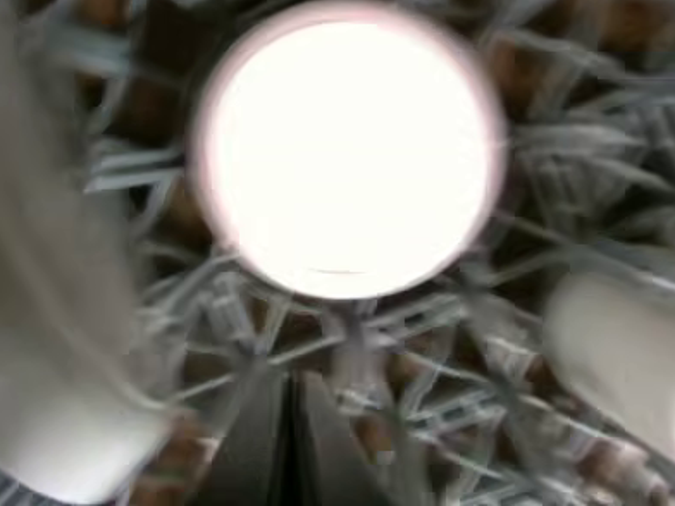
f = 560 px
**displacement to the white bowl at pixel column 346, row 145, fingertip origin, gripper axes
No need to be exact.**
Shift 0.02 m to the right, 0.01 m up and 0.11 m forward.

